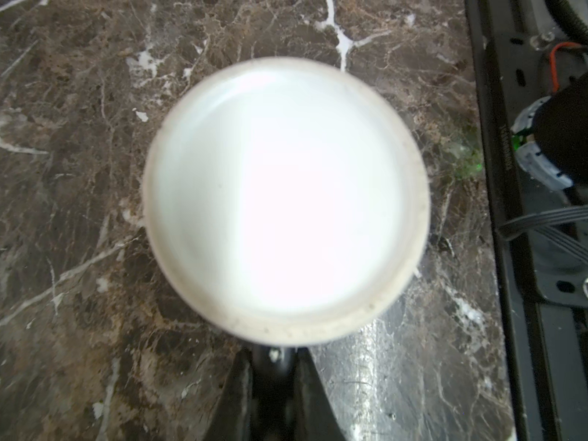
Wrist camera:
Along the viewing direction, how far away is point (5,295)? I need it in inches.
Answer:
5.1 inches, roughly.
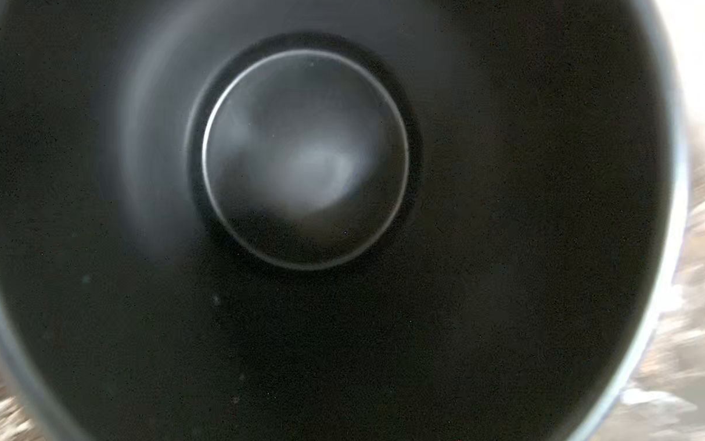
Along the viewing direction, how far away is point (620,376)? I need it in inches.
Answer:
2.2 inches, roughly.
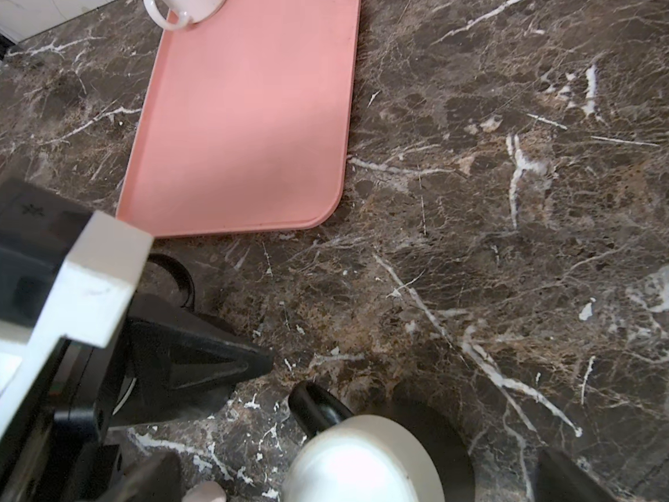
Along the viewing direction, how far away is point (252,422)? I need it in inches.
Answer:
12.3 inches, roughly.
